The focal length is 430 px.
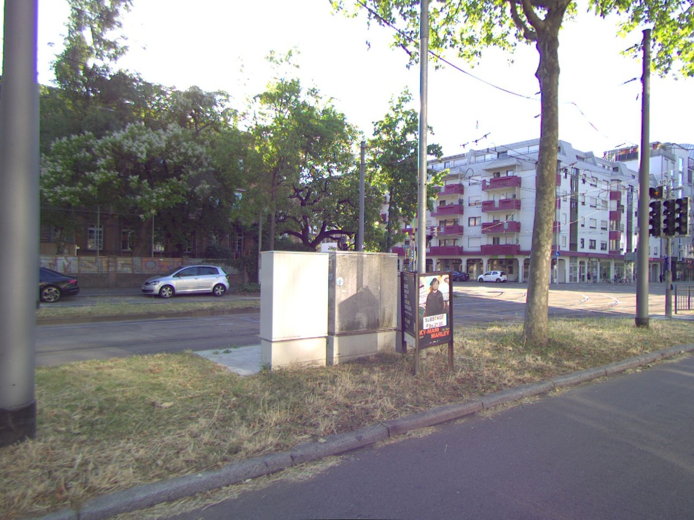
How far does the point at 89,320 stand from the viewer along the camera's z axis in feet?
36.2

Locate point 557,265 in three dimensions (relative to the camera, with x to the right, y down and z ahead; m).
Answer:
(27.04, 0.71, 54.29)

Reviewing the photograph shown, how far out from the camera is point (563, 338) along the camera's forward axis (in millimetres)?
7103

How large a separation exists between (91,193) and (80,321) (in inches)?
637

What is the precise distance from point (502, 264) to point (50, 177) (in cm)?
5548

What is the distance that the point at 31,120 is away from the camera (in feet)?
10.2

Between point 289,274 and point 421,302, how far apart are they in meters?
1.68

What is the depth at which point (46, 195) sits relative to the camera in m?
20.9

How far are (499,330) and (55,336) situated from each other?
28.4 ft

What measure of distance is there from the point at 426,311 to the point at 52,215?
24.8 m

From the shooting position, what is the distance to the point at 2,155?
3.02 m

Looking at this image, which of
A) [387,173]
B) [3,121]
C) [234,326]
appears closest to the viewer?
[3,121]

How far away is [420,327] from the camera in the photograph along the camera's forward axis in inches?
205

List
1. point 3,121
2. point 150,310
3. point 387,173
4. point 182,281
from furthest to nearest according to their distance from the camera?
point 387,173 > point 182,281 > point 150,310 > point 3,121

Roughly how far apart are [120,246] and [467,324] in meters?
39.7

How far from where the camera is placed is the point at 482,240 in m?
57.7

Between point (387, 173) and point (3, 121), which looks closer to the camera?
point (3, 121)

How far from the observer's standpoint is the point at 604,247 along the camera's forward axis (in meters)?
61.1

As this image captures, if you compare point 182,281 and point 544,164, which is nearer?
point 544,164

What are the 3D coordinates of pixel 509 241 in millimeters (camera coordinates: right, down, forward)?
(20460, -2288, 53457)

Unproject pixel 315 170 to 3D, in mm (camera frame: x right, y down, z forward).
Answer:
(-1882, -5134, 25570)

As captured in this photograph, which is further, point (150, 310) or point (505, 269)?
point (505, 269)

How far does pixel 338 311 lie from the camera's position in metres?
5.83
